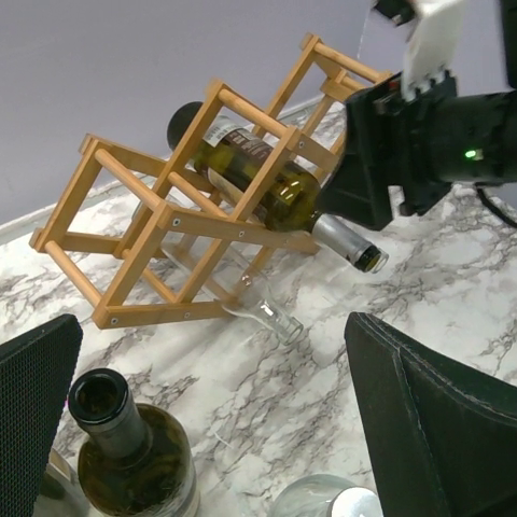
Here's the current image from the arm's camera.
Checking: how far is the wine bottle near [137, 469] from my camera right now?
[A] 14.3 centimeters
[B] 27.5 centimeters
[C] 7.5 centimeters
B
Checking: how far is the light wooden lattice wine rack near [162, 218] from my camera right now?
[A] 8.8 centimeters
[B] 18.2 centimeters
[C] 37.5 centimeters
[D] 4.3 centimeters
C
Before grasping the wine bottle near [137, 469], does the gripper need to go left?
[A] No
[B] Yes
B
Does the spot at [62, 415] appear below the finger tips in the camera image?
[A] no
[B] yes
B
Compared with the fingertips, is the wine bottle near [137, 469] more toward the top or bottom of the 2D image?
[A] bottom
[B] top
A
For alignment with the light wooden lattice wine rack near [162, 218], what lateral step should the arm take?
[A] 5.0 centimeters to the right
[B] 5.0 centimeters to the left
B
